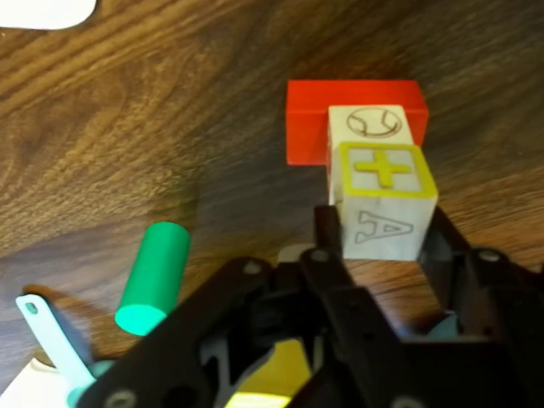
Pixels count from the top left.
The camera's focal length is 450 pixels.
If a waterline drawn on the image rose steadily from its bottom edge, which of the wooden block located at 384,193 or the orange block located at 312,95 would it reach first?
Answer:
The wooden block
Using pixel coordinates with the origin at the top-left corner, does the wooden block located at 384,193 have a smaller x value than the green cylinder located at 150,294?
Answer:
No
For which would a laser rangefinder at the camera measure a shorter light flight time: the wooden block located at 384,193 or the green cylinder located at 150,294?
Answer:
The wooden block
Held up as a printed transparency and seen from its reverse side, which side of the orange block located at 312,95 would the green cylinder located at 150,294 be on, left or right?
Answer:
Right
